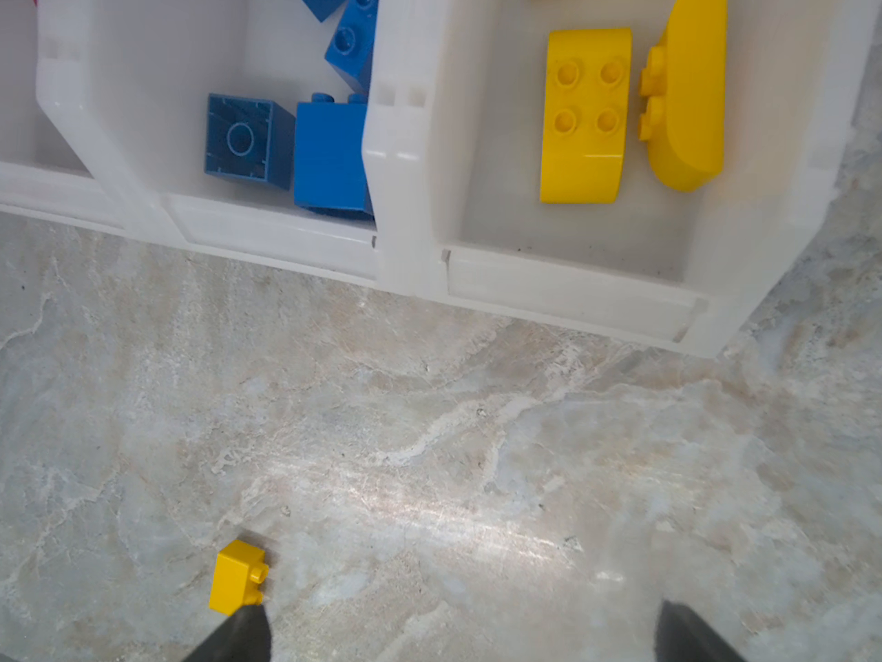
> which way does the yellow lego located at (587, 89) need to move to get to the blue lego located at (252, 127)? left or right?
Left
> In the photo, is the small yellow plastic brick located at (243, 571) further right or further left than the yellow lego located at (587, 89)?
Left
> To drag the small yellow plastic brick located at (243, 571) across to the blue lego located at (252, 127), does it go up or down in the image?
Up
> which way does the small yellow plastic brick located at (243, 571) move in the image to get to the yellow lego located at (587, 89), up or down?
Up
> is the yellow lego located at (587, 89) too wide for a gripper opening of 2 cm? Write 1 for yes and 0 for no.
1
